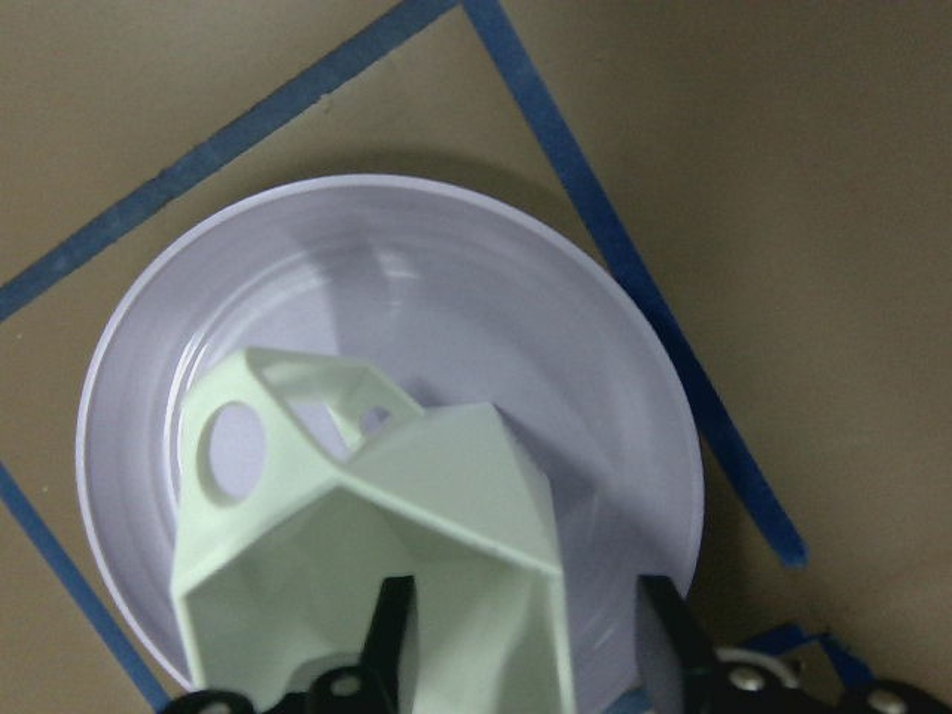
Measured from the fingertips, the plate near <424, 278> is 4.1 inches away.
